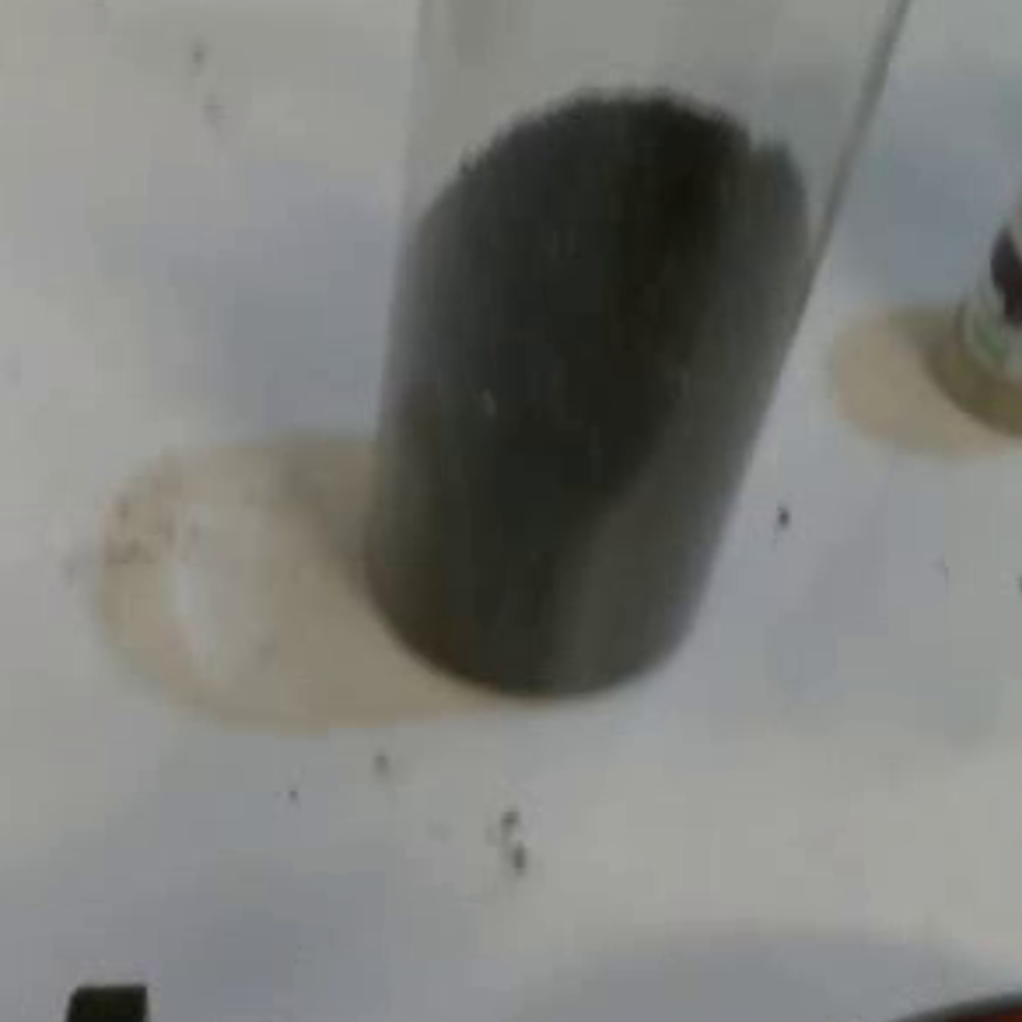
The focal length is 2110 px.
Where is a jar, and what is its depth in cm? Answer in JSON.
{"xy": [656, 29], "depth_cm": 27.1}
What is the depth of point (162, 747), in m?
0.383
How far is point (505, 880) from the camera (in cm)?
36.8
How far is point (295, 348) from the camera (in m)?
0.434
